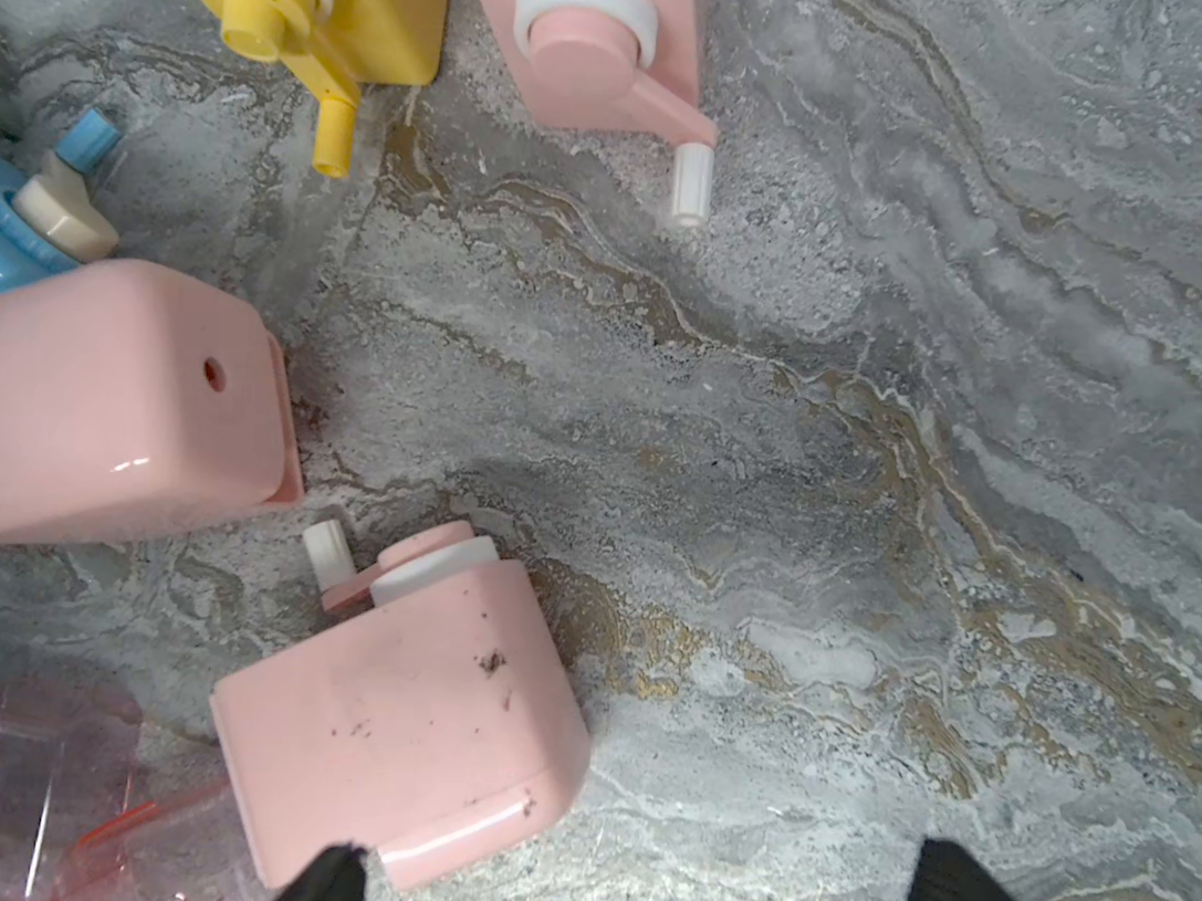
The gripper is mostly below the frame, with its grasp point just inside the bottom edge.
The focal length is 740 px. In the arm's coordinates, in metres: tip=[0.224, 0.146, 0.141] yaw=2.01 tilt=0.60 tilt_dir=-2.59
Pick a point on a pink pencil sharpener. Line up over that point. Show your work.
Pink pencil sharpener: at (403, 736)
Going straight down, the gripper lands at: (684, 708)
Offset right in the picture ≈ -0.066 m
Offset up in the picture ≈ 0.001 m
Picture right, in the arm's axes = (cos(yaw), sin(yaw)) = (cos(2.01), sin(2.01)) = (-0.425, 0.905)
Picture up, in the arm's axes = (-sin(yaw), cos(yaw)) = (-0.905, -0.425)
Move = offset right × picture right + offset up × picture up = -0.066 × (-0.425, 0.905) + 0.001 × (-0.905, -0.425) = (0.027, -0.060) m
Target = tip + move = (0.224, 0.146) + (0.027, -0.060) = (0.251, 0.086) m
Distance to move = √(0.027² + (-0.060)²) = 0.066 m
Lined up to begin with (within 0.02 m)? 0.066 ≥ 0.02, so no
